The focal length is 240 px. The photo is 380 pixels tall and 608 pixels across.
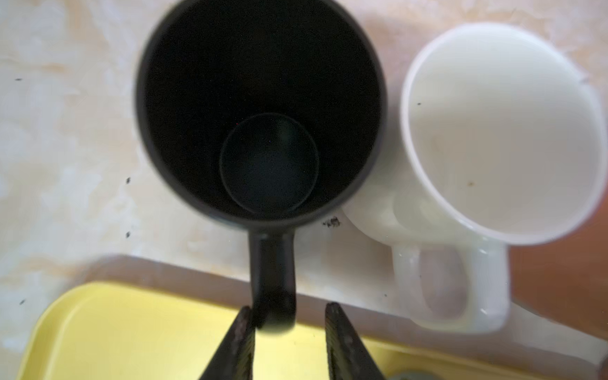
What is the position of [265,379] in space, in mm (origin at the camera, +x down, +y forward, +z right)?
(109, 146, -24)

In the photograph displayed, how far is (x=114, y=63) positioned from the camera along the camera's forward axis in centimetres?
16.2

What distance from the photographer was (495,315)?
97 millimetres

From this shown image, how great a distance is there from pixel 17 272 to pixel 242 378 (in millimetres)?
174

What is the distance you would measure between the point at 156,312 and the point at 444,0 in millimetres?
314

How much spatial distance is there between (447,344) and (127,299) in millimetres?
208

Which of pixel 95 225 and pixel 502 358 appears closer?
pixel 95 225

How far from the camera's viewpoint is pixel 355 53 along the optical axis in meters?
0.084

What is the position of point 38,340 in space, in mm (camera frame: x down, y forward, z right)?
(80, 125, -151)

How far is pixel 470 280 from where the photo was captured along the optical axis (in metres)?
0.098

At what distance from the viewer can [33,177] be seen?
0.477ft

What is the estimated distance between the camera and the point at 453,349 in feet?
0.537

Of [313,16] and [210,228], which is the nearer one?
[313,16]

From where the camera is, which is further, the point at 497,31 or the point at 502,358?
the point at 502,358

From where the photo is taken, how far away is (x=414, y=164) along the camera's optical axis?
8.4 cm

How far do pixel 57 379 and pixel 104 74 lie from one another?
0.186 metres

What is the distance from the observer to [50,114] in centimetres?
15.2
